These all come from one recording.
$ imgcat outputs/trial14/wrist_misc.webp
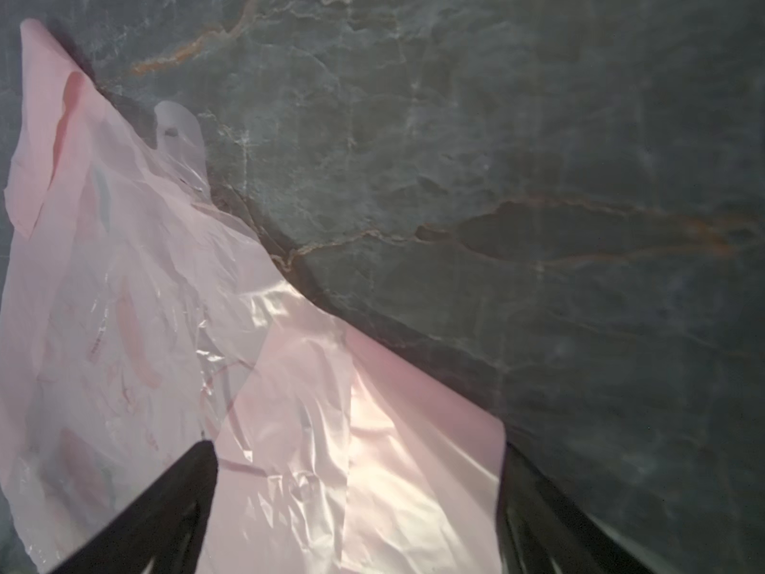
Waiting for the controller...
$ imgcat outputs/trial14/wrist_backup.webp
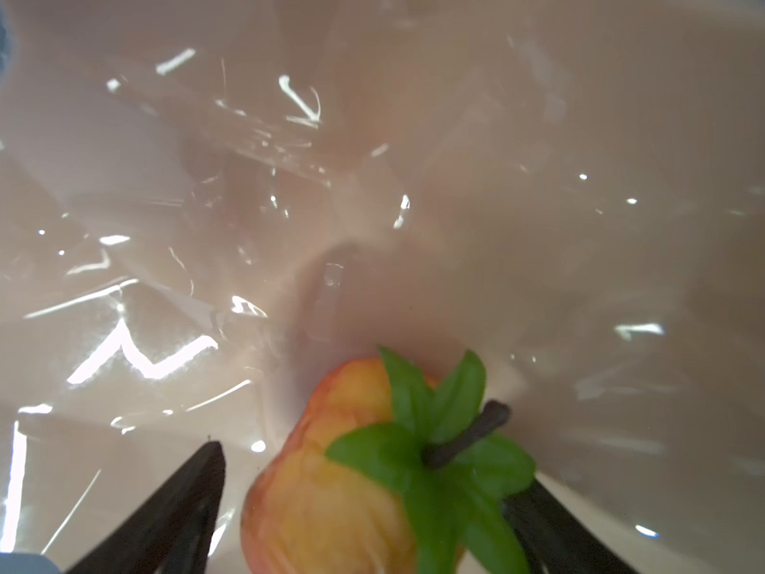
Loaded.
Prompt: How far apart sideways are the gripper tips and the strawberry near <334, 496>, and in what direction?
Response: 3 millimeters left

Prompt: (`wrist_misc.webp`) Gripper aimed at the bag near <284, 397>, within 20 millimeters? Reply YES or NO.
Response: NO

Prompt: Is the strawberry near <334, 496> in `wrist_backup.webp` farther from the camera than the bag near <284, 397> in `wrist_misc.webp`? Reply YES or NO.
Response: NO

